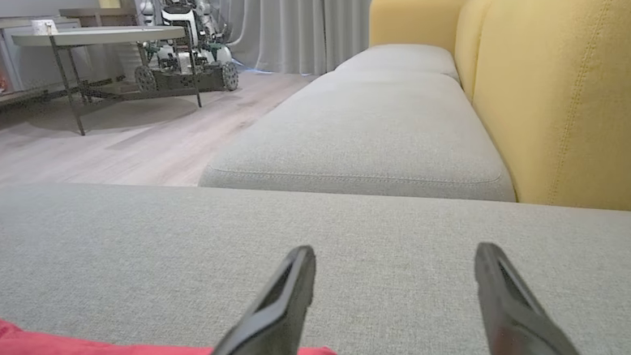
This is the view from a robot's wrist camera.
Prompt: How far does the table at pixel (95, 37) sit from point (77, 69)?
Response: ~110 cm

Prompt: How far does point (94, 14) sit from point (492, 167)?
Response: ~302 cm

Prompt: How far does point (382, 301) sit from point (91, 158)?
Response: ~189 cm

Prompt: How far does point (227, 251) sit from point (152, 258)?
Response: ~6 cm

